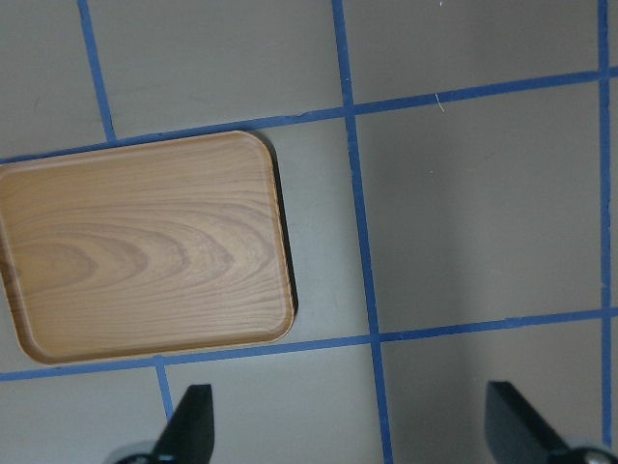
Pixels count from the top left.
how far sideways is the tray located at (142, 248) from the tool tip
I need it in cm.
19.2 centimeters to the left

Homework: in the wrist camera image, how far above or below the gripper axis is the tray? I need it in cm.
0.8 centimeters up

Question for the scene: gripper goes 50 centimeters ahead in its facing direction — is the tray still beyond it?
no

